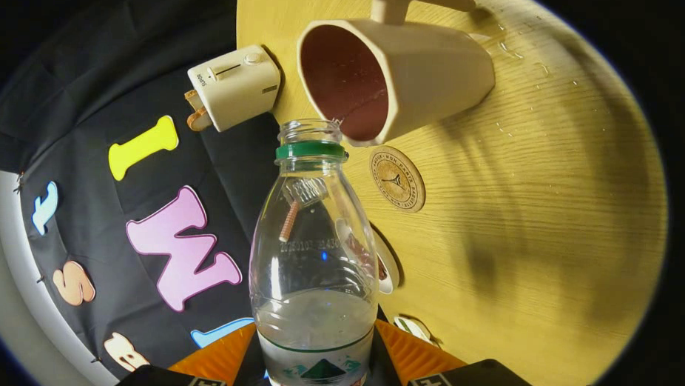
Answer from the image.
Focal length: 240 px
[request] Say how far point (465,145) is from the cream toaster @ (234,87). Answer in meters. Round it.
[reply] 0.37
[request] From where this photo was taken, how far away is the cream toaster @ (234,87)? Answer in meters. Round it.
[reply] 0.36
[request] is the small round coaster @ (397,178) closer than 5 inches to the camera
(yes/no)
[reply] no
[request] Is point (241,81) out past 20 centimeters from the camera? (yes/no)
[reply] yes
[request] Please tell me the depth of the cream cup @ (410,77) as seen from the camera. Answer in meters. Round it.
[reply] 0.09
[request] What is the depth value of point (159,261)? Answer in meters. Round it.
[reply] 0.54
